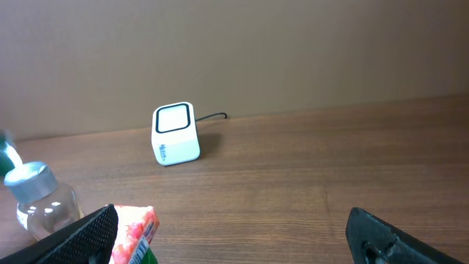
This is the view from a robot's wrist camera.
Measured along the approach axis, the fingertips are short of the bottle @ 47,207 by 3 in.
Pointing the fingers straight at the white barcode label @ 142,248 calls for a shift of 3 in to the left and 4 in down.
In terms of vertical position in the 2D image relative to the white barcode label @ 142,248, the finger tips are further up.
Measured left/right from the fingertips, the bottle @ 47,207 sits 6 in to the left.
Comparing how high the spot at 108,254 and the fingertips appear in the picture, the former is lower.
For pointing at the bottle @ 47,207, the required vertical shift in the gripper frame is down.
